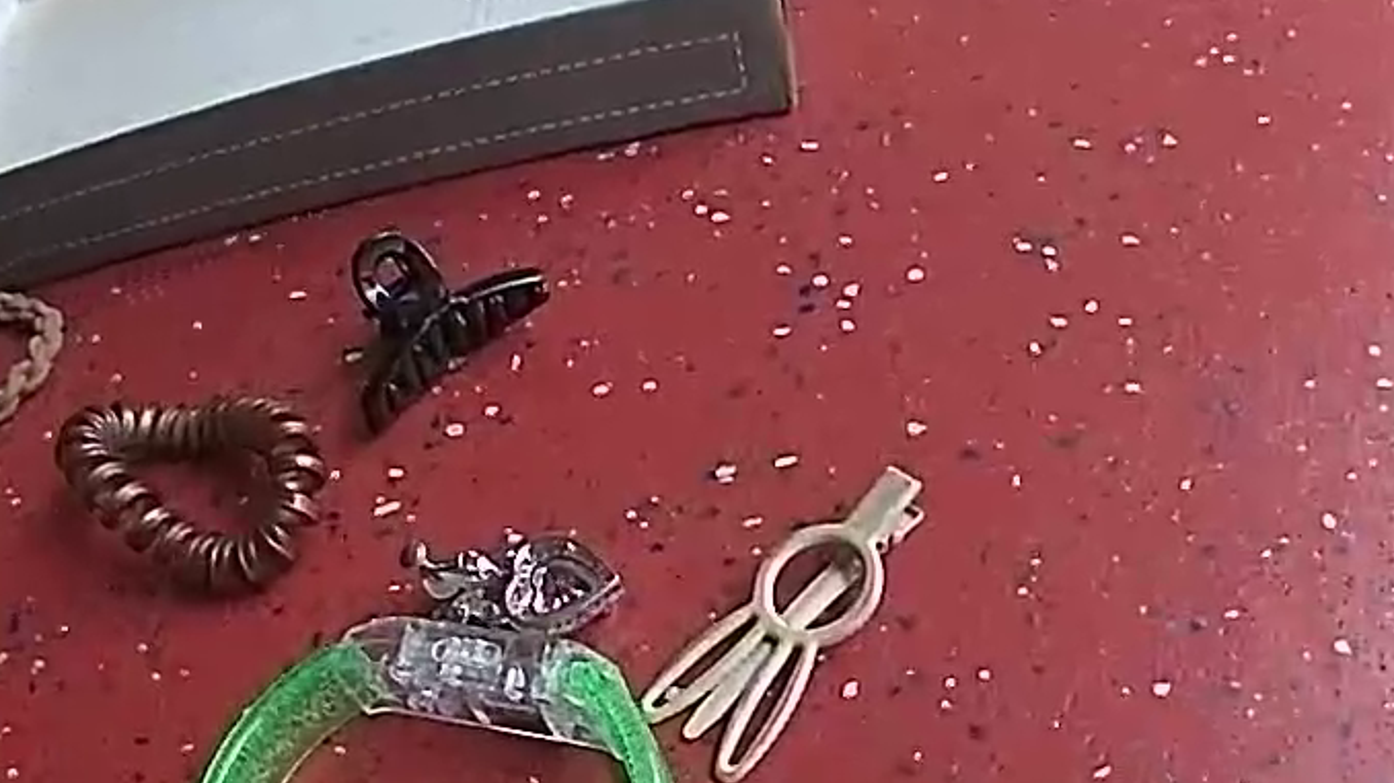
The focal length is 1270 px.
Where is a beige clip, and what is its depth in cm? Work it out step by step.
Position in the image: (804, 619)
Edge pixels: (690, 739), (916, 481)
Size in pixels = sqrt((916 - 690)^2 + (739 - 481)^2) = 343 px
Real size ≈ 5.3 cm
Distance = focal length * real size / size in pixels = 1270 * 5.3 / 343 = 19.6 cm
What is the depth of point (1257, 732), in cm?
16.9
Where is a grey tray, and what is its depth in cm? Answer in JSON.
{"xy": [301, 163], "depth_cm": 28.2}
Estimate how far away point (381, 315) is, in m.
0.24
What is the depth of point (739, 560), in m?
0.21
